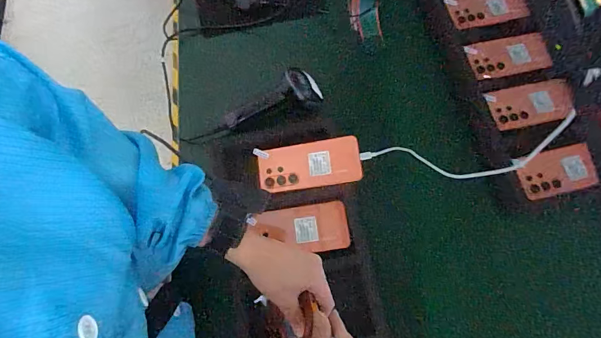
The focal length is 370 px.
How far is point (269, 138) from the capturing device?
639 millimetres

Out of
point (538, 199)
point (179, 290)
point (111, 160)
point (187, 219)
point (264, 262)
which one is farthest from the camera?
point (538, 199)

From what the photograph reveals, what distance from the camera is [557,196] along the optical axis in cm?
61.6

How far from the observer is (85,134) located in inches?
12.71

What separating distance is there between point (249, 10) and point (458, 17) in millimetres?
412

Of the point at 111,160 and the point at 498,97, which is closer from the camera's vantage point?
the point at 111,160

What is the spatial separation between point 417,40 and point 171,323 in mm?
623

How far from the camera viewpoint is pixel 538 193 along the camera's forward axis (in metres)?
0.62

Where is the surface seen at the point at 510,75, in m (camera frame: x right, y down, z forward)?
(0.393, -0.176, 0.692)

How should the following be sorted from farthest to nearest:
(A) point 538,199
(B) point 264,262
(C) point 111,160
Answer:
(A) point 538,199
(B) point 264,262
(C) point 111,160

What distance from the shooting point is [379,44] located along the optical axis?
0.69m

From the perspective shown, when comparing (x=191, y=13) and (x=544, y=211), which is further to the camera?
(x=191, y=13)

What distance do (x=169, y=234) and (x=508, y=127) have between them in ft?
1.94

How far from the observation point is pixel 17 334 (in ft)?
0.69

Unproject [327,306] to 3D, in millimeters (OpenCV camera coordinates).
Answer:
(30, 156, 423)

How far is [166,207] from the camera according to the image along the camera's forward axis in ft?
1.20

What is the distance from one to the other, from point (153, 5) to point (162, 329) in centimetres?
170.7

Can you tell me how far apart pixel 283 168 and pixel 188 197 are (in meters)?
0.26

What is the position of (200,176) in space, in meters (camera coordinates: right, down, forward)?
(-0.107, 0.008, 0.397)

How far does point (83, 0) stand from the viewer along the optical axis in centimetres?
169.9

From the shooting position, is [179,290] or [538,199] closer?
[179,290]

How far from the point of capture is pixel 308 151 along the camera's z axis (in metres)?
0.62

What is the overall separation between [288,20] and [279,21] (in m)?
0.02
